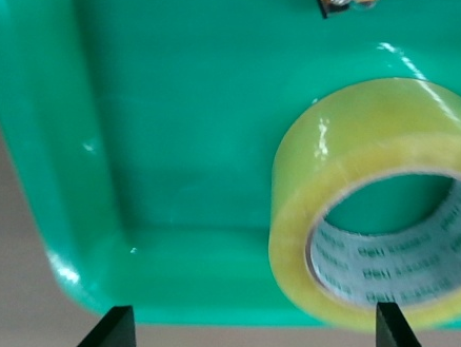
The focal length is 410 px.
Operator: In the camera view, is neither 'the gripper is right of the tape' nor 'the tape is left of the gripper' false?
Robot: no
Operator: To retreat from the tape, should a gripper at the image's centre head left or right in the picture?
Robot: left
